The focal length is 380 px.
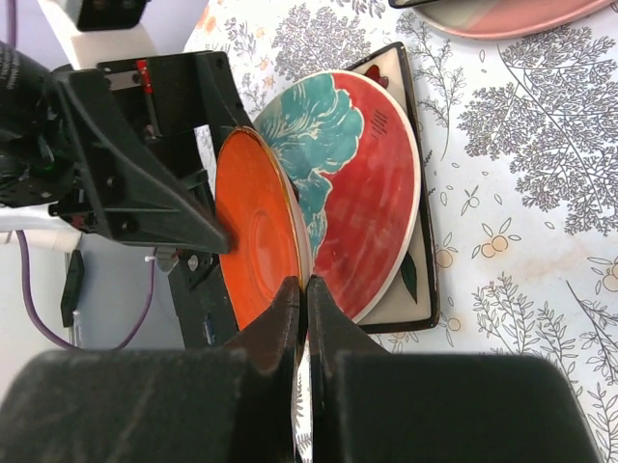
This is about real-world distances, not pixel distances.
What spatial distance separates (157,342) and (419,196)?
1.443 feet

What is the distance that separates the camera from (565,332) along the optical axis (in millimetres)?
201

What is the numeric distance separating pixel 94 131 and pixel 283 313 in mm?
161

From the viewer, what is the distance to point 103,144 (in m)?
0.210

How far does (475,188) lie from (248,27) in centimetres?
36.6

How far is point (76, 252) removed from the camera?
0.830 meters

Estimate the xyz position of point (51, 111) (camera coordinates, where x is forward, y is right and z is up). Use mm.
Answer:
(245, -169, 81)

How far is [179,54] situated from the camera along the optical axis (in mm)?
249

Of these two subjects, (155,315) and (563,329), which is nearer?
(563,329)

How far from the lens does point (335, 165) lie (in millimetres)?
304

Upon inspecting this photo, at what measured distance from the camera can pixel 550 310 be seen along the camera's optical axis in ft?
0.679

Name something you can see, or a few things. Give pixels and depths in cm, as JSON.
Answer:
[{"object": "cream square plate", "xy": [417, 290], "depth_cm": 24.6}, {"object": "pink plate", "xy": [521, 14], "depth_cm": 22.8}]

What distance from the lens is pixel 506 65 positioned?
24.0 centimetres

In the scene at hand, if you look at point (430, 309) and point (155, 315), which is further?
point (155, 315)

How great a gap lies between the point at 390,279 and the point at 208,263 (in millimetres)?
273

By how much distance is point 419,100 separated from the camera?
0.925 ft

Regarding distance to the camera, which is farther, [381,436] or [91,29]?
[91,29]

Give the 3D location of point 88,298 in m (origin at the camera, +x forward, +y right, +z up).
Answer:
(0.764, -0.449, -0.128)
